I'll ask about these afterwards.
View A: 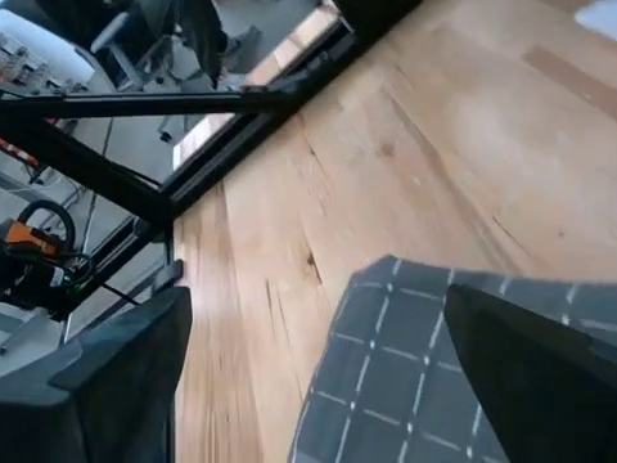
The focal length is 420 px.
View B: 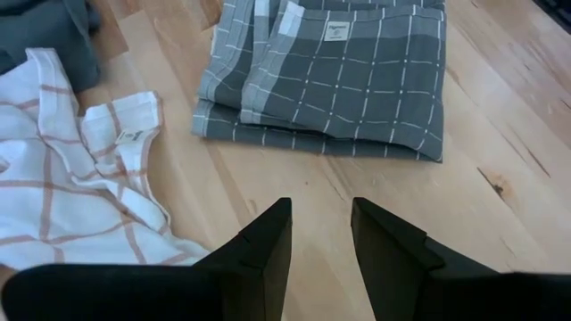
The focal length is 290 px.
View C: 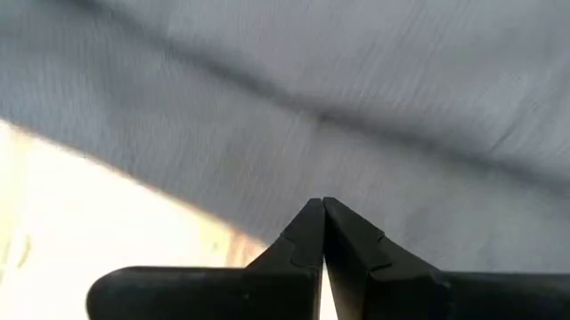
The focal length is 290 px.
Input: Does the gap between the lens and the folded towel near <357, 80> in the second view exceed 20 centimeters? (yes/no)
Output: yes
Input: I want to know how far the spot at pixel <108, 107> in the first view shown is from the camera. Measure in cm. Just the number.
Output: 44.4
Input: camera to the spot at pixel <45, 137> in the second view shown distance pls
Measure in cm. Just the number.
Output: 28.8
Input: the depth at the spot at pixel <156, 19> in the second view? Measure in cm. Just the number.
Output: 37.6
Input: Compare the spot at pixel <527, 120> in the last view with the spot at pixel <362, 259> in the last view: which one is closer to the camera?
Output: spot at pixel <362, 259> in the last view
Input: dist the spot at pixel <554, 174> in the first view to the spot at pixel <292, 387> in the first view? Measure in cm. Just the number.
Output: 23.0
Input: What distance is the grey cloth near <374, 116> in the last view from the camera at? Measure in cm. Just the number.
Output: 15.5
